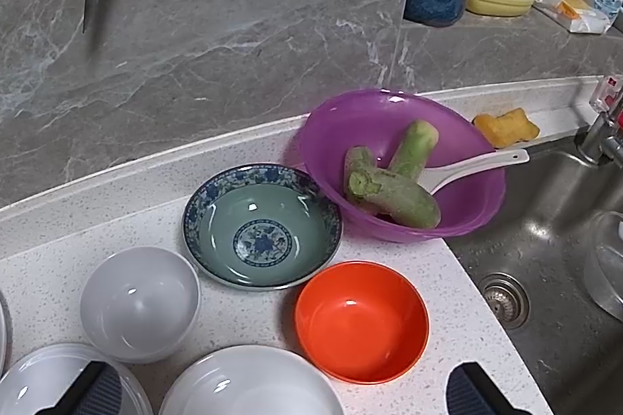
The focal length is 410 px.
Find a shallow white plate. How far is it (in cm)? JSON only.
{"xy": [15, 390], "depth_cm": 32.4}
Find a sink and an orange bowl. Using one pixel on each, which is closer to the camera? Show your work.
Sink: pixel (584, 201), depth ≈ 61.3 cm
Orange bowl: pixel (362, 322), depth ≈ 37.9 cm
Comparison: 37.9 < 61.3
Closer to the camera: orange bowl
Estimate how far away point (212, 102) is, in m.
0.376
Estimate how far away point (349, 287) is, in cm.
38.5
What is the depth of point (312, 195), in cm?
42.4
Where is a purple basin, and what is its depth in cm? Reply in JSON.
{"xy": [328, 141], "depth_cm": 42.3}
